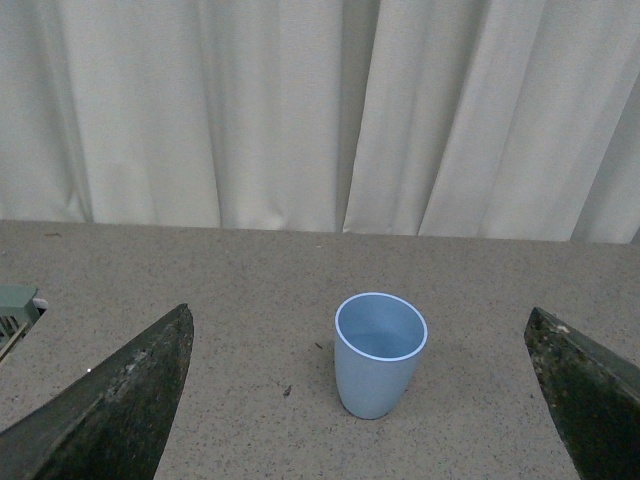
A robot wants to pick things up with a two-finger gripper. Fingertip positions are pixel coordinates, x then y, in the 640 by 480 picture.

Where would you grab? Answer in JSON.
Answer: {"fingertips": [[327, 333], [427, 357]]}

